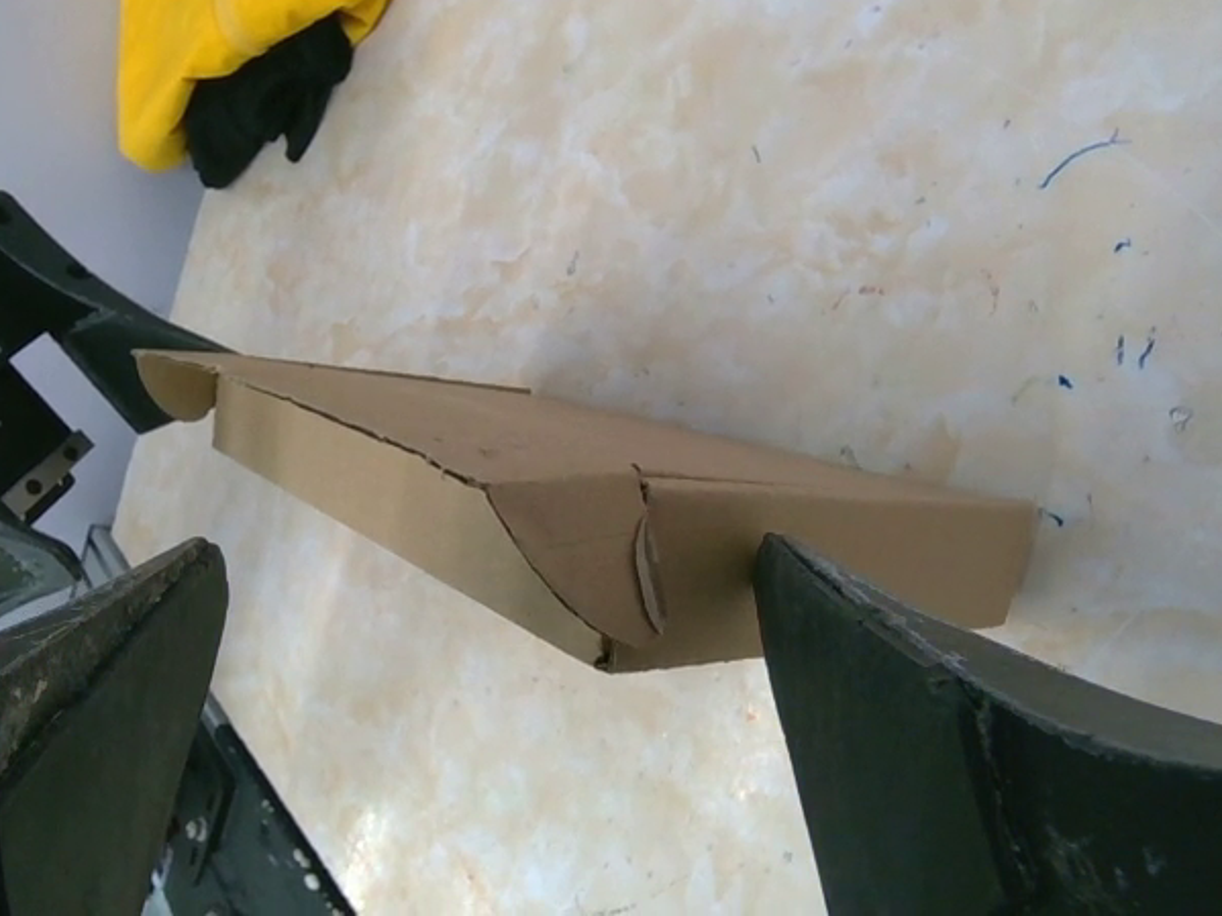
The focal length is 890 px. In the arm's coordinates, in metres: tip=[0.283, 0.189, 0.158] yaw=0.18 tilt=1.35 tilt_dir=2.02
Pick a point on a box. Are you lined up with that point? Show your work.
Box: pixel (586, 517)
Going straight down, the gripper lands at: (489, 553)
Error right in the picture ≈ 0.017 m
Error up in the picture ≈ 0.004 m
Picture right, in the arm's axes = (cos(yaw), sin(yaw)) = (cos(0.18), sin(0.18)) = (0.984, 0.179)
Picture up, in the arm's axes = (-sin(yaw), cos(yaw)) = (-0.179, 0.984)
Move = error right * picture right + error up * picture up = 0.017 * (0.984, 0.179) + 0.004 * (-0.179, 0.984) = (0.016, 0.007) m
Goal = tip + move = (0.283, 0.189) + (0.016, 0.007) = (0.299, 0.196) m
Distance to move = sqrt(0.016^2 + 0.007^2) = 0.017 m
Lined up (within 0.02 m)? 0.017 < 0.02, so yes
